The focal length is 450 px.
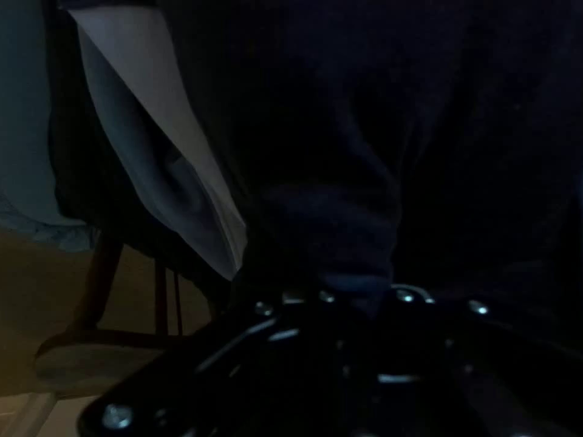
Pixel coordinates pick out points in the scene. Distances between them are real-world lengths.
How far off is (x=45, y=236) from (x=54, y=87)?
265mm

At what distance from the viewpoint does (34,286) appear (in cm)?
118.0

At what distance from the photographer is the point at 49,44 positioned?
496mm

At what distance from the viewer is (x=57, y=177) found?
580 mm

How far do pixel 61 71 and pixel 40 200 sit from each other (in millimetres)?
248

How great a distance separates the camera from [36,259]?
1.140 m

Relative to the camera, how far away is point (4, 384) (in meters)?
1.340

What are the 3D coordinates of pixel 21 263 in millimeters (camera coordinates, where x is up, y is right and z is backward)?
(-121, -721, -1144)

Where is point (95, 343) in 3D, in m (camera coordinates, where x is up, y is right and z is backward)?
(-0.136, -0.213, -0.469)

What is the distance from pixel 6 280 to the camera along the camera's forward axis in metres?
1.166

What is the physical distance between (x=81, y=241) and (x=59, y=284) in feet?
2.008

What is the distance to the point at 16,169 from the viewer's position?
62.5 centimetres

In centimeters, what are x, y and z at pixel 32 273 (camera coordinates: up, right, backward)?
(-14.9, -70.0, -115.9)

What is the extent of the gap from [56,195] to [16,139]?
3.69 inches

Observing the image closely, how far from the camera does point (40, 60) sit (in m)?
0.565

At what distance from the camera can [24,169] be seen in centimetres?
62.6
